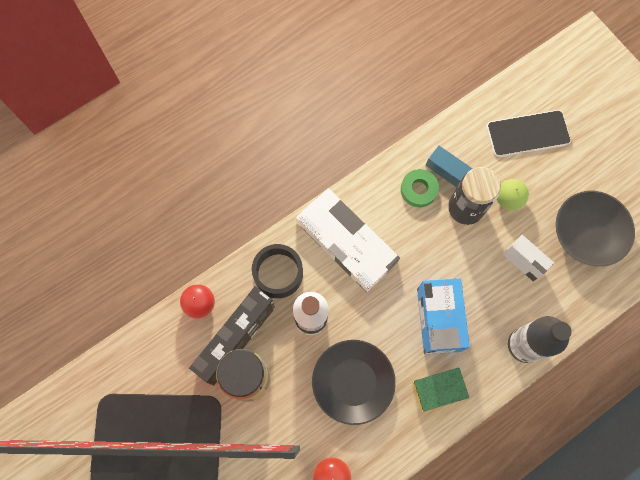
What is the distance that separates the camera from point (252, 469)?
1.205 metres

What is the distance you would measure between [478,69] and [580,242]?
0.990 meters

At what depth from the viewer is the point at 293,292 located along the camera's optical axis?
4.201 ft

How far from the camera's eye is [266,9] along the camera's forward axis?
86.44 inches

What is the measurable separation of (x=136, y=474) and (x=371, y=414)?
0.420 metres

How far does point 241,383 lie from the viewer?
3.605 feet

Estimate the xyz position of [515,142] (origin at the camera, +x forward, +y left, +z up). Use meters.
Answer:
(1.360, -0.386, 0.192)

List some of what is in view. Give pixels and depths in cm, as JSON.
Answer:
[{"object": "box", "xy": [233, 334], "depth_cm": 117.9}]

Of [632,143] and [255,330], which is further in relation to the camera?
[632,143]

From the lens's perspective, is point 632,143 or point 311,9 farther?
point 311,9

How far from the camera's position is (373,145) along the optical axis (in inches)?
81.74

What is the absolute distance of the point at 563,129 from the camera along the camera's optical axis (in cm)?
136.8

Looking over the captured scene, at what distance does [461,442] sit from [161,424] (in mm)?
944

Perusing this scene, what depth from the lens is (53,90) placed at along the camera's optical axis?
195.4cm

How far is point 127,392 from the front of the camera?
1.238 meters

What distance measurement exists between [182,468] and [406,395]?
41.3cm

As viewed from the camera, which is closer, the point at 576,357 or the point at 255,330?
the point at 255,330

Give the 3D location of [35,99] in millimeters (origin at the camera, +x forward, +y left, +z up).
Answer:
(1939, 800, 395)
